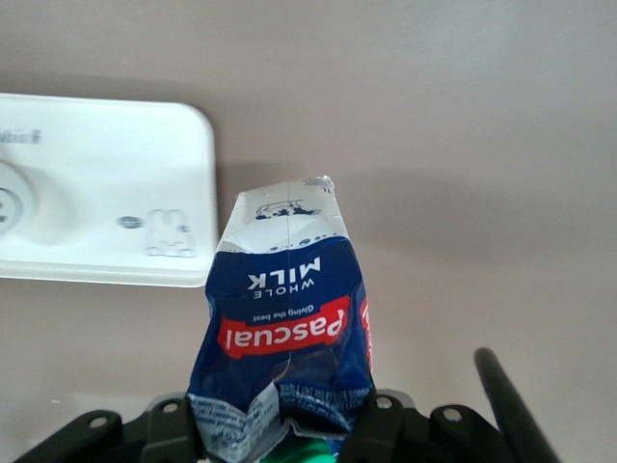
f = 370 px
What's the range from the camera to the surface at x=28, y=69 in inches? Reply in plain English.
The camera is separated from the surface at x=28, y=69 by 14.7 inches.
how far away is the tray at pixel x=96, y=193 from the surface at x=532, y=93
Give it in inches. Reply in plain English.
Measured in 3D, the distance from the surface at x=532, y=93 to the tray at pixel x=96, y=193 is 19.0 inches.
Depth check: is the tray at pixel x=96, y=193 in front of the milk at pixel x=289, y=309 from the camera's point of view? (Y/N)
N
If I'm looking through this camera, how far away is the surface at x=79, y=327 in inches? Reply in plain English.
Along the camera's viewing axis, the surface at x=79, y=327 is 20.2 inches out.
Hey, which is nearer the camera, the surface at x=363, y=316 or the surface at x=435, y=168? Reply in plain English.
Of the surface at x=363, y=316 and the surface at x=435, y=168, the camera is closer to the surface at x=363, y=316.
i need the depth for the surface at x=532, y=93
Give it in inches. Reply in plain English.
The range from the camera to the surface at x=532, y=93 is 14.9 inches.
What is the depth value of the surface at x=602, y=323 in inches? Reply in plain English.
Looking through the camera, the surface at x=602, y=323 is about 19.6 inches away.
